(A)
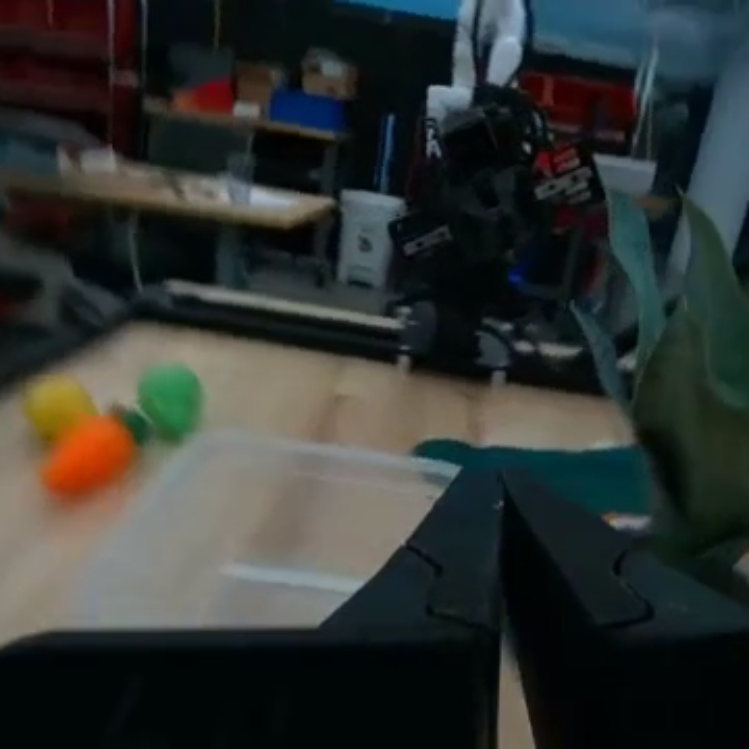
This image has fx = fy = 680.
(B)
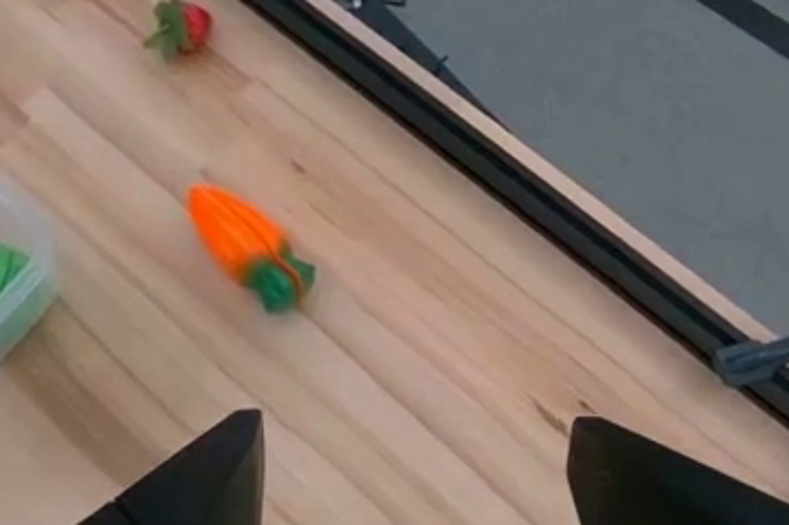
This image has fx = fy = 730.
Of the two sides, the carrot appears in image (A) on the left.
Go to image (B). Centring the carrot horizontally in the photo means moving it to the right.
